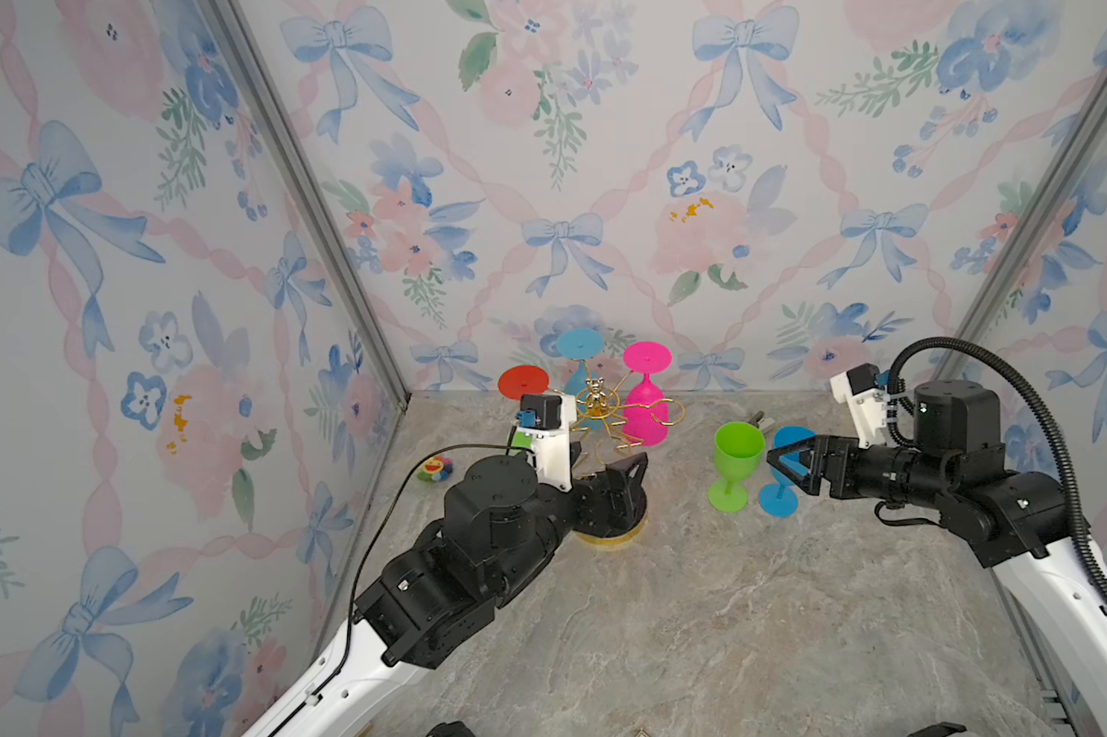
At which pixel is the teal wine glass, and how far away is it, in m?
(579, 345), 0.881 m
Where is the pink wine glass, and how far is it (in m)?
(646, 406), 0.809 m
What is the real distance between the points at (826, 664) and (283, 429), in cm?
91.9
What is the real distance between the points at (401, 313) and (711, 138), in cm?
67.0
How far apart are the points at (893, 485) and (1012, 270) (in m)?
0.689
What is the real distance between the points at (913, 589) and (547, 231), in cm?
88.7
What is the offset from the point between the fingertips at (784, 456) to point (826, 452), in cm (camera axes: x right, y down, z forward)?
1.9, -0.5, -9.5
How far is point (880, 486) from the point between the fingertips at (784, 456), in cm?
13.1
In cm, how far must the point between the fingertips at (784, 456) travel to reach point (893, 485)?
14.4
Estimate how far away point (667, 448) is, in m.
1.141
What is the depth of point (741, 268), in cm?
103.9
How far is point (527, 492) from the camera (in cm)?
42.8
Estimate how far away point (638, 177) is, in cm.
91.5
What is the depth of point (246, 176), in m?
0.785
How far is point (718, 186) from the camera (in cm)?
92.6
